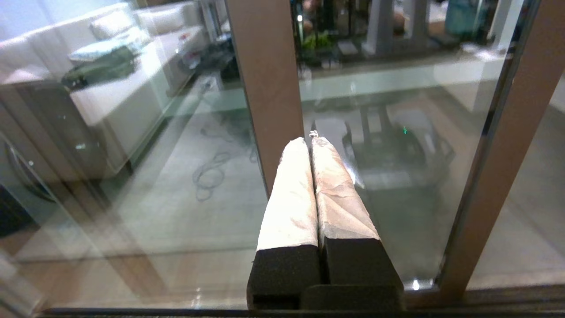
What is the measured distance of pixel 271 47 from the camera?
0.331 meters

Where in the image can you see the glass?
[397, 141]

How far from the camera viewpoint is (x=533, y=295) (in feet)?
2.950

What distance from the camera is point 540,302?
0.888 m

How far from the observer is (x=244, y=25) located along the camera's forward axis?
0.316 m

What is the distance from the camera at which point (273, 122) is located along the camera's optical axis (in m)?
0.400

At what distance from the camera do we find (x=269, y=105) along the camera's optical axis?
1.254 feet

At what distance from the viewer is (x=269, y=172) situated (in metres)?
0.470

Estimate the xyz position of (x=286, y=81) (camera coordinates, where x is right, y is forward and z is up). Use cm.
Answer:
(0.4, 35.9, 10.4)

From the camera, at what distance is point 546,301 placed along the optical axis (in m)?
0.887
